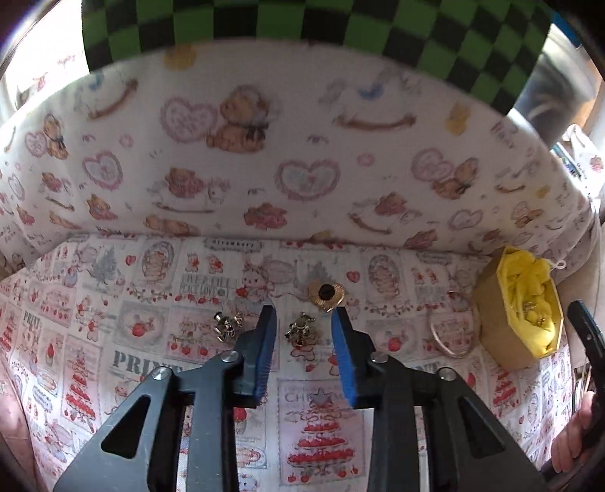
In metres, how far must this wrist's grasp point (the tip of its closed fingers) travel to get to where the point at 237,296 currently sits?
0.044

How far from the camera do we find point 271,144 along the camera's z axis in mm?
104

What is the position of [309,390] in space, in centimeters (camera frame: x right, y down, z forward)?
(0.5, 8.2, 12.1)

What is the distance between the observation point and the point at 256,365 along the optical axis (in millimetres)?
74

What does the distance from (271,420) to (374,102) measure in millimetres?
172

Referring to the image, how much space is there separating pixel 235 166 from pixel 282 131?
0.032 metres

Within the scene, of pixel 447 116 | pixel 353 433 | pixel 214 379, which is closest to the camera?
pixel 214 379

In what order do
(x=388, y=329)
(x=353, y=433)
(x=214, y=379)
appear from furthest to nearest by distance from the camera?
(x=388, y=329)
(x=353, y=433)
(x=214, y=379)

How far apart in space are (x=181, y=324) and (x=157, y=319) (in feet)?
0.061

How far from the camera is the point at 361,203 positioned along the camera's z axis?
14.3 centimetres

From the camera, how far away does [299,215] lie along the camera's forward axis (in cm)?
15.1

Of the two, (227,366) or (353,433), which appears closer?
(227,366)

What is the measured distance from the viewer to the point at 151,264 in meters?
0.146

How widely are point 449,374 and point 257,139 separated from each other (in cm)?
12.8

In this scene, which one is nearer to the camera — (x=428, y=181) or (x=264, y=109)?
(x=264, y=109)

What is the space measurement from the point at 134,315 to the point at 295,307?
113 mm

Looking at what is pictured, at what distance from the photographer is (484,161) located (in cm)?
10.3

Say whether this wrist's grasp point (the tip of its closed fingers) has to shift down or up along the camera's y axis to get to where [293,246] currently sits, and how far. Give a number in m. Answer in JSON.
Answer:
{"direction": "up", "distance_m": 0.040}

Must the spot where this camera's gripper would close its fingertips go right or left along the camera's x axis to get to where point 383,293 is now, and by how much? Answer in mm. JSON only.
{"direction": "right", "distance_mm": 61}

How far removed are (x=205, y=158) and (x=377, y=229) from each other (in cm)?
12.7

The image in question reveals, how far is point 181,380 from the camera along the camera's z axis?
2.59 inches

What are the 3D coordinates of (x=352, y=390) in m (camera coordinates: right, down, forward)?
(0.017, 0.045, 0.065)

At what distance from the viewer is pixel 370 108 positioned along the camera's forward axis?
0.086 m

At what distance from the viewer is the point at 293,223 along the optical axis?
15.8 cm

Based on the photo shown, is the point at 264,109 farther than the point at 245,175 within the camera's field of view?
No

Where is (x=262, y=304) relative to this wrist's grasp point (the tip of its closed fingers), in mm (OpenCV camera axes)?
(-25, -1, 15)

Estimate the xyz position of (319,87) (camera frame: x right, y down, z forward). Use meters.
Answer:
(0.008, -0.069, 0.079)
